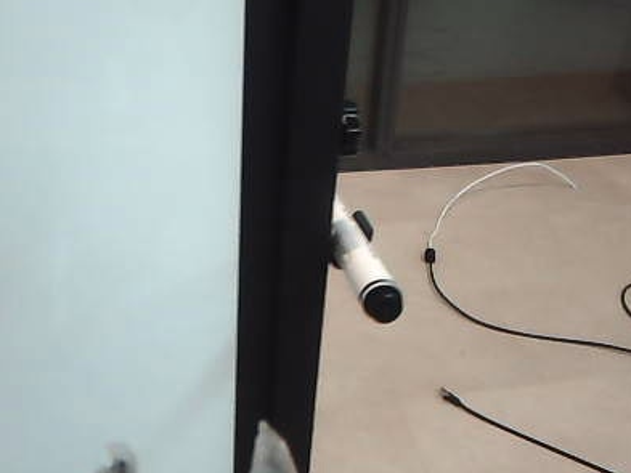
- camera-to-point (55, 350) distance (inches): 12.3
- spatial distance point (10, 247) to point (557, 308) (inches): 62.8
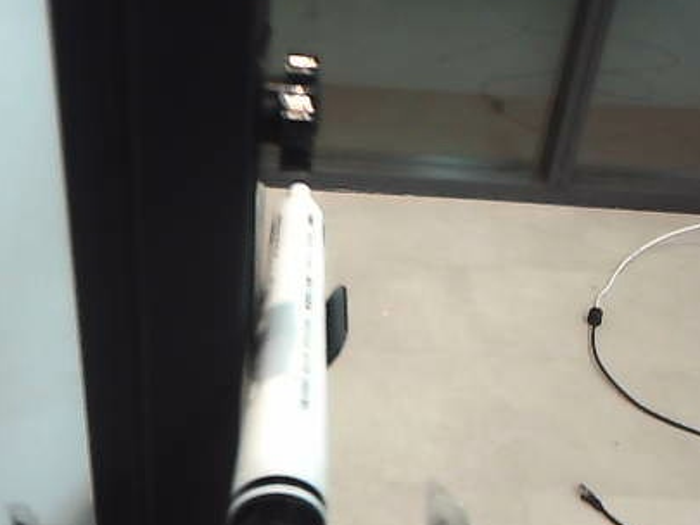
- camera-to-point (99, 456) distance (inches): 7.3
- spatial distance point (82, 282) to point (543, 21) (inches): 69.0
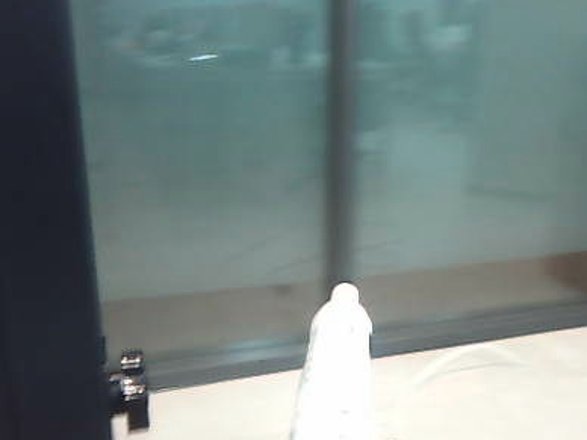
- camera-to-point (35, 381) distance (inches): 6.8
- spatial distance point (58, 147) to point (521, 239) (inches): 86.0
